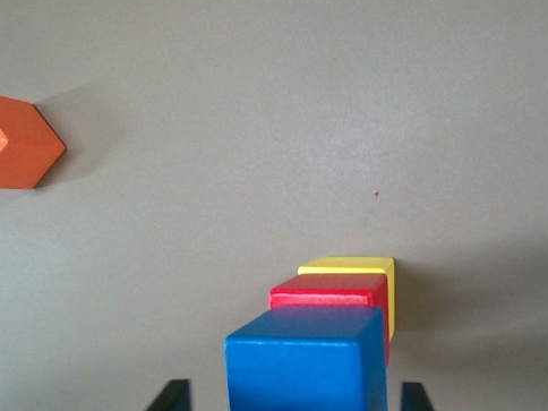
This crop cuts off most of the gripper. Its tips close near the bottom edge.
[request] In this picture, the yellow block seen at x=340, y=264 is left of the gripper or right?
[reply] Right.
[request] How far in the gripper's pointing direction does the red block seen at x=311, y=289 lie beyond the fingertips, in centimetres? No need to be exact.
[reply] 4 cm.
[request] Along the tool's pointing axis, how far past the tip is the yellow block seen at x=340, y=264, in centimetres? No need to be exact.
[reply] 10 cm.
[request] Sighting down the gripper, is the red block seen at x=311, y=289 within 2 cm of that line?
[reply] Nope.
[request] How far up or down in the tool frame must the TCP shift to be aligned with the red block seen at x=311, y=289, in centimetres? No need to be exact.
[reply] Up: 3 cm.
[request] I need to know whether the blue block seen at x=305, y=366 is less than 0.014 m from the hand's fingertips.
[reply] Nope.
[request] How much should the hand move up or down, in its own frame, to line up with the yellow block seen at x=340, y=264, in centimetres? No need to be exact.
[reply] Up: 3 cm.
